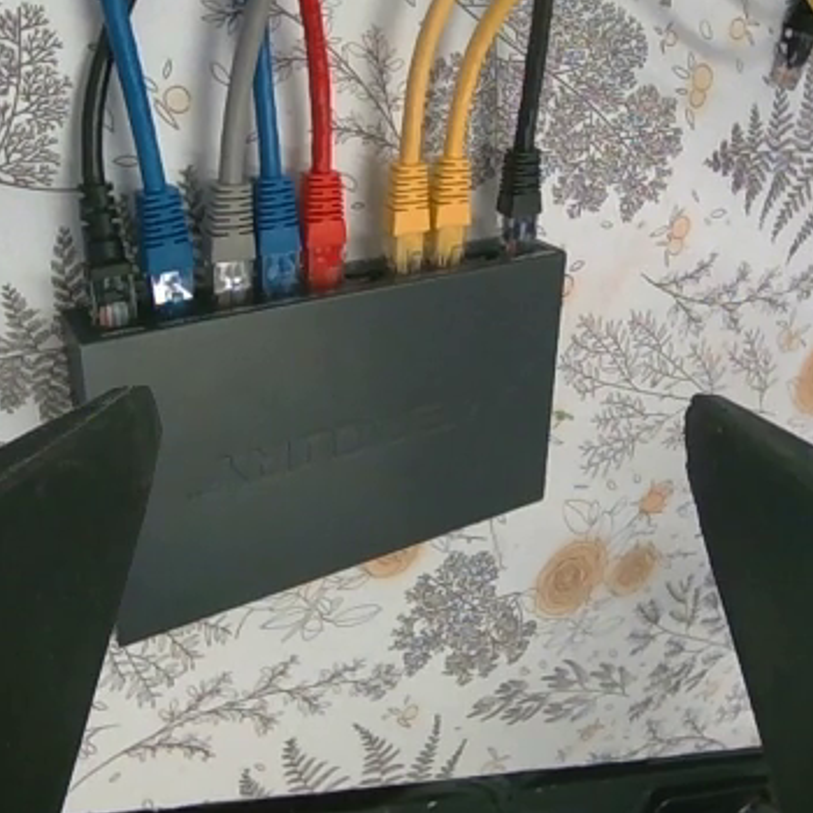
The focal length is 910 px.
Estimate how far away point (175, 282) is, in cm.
24.6
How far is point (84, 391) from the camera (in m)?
0.237
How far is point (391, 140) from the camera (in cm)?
28.5
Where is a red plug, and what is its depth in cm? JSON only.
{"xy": [321, 205], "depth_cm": 26.3}
